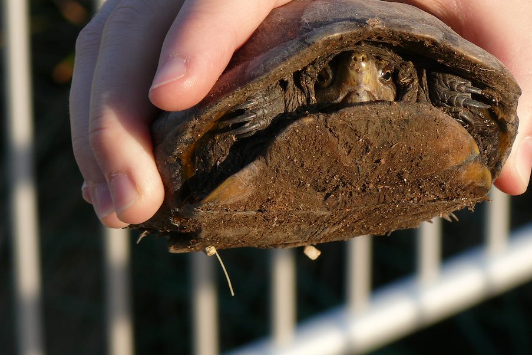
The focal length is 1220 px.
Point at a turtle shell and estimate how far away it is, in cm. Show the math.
Pixel: (330, 142)
Edge pixels: (141, 227), (516, 85)
Apparent span = sqrt((516 - 141)**2 + (227 - 85)**2) = 401 px
Real span ~ 10.8 cm
Distance = focal length * real span / apparent span = 1220 * 10.8 / 401 = 32.9 cm
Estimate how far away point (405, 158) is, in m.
0.329
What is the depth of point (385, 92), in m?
0.356
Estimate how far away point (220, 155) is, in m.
0.338
